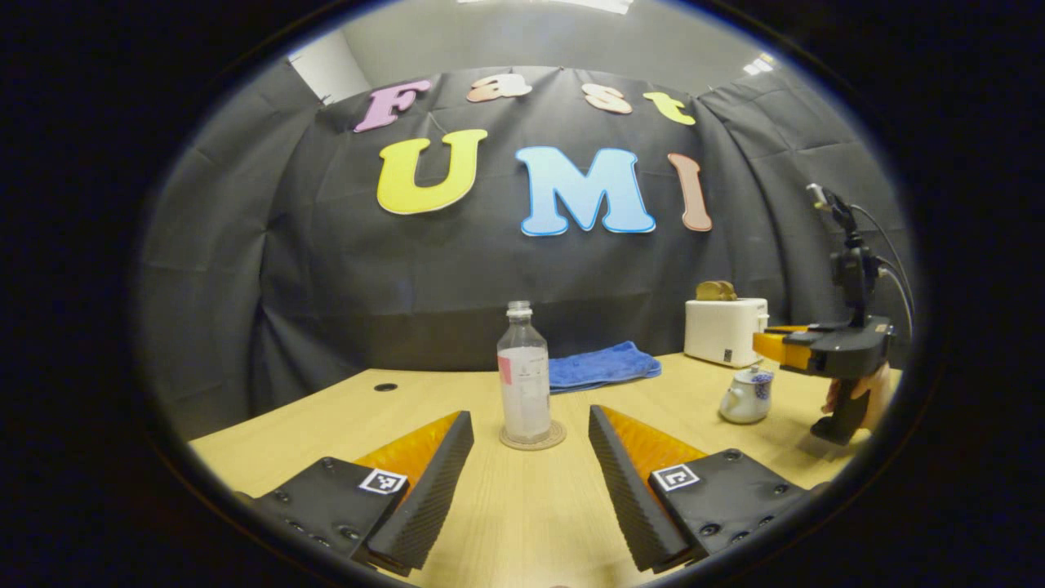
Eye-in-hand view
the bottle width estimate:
5.4 centimeters
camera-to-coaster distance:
29.1 centimeters
